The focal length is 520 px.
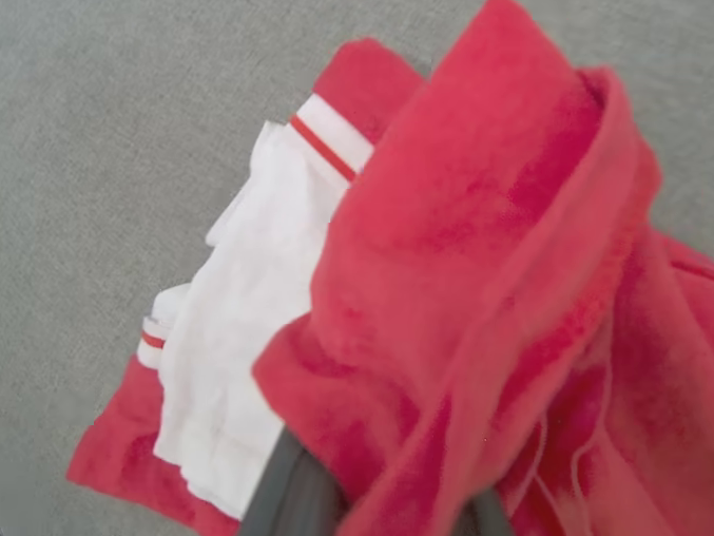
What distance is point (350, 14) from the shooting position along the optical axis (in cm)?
21.1

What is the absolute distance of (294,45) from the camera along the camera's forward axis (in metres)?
0.22

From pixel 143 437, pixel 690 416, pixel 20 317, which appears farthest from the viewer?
pixel 20 317

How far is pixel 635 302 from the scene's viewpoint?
13.4 cm

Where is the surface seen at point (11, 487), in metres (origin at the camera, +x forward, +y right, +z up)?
(0.249, -0.163, -0.104)

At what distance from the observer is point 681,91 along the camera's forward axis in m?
0.16

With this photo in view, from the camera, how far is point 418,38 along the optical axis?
7.75 inches

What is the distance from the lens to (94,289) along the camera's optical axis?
236 millimetres

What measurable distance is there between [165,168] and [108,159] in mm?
37

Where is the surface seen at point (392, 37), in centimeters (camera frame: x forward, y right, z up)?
(20.1, 1.4, 9.2)

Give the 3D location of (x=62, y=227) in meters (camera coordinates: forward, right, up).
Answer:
(0.249, -0.142, 0.020)

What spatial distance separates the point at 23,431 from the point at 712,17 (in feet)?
1.08

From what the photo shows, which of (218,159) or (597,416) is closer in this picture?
(597,416)

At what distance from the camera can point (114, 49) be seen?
0.847 ft

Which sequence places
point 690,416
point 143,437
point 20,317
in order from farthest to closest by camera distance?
point 20,317 → point 143,437 → point 690,416

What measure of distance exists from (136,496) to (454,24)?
0.684 feet

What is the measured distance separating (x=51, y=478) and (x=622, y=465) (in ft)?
0.77

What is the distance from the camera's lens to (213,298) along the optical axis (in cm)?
15.9

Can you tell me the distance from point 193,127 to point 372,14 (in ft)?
0.30

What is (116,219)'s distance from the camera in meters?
0.24

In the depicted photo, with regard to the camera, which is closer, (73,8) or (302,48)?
(302,48)

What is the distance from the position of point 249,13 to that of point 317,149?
11.5 cm

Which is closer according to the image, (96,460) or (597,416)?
(597,416)
